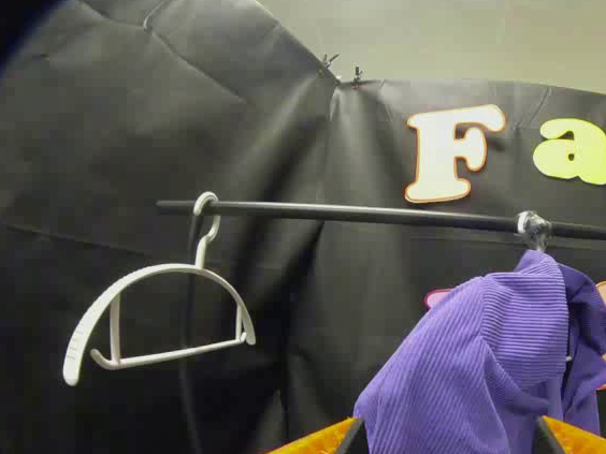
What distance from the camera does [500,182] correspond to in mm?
718

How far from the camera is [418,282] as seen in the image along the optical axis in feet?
2.337

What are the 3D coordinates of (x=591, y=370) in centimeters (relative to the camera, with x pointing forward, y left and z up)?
(24.1, -29.8, -18.1)

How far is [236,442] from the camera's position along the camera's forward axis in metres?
0.573

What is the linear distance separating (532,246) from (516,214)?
18.12 inches

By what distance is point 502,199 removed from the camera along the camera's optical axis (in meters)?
0.697

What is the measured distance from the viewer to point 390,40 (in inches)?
84.81

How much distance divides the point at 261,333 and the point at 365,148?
24.13 inches

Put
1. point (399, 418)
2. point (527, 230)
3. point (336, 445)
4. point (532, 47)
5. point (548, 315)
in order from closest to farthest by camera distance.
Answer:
point (336, 445) → point (399, 418) → point (548, 315) → point (527, 230) → point (532, 47)

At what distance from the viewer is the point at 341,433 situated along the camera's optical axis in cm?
12.5

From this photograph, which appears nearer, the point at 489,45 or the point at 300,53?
the point at 300,53

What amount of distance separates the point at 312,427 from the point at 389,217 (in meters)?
0.602

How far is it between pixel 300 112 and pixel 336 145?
164 mm

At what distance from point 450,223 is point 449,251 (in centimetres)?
43.8

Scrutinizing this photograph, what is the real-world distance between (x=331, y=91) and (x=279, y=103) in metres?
0.309

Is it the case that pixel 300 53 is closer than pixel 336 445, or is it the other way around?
pixel 336 445

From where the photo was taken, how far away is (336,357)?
2.285 ft

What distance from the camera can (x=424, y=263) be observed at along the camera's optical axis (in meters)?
0.724

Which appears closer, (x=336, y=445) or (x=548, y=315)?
(x=336, y=445)

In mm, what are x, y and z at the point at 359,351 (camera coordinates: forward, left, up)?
(690, -107, -302)

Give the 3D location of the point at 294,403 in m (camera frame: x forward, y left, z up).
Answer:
(0.681, 0.053, -0.430)

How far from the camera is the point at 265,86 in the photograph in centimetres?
78.8

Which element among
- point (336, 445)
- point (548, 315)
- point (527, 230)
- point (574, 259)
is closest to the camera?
point (336, 445)
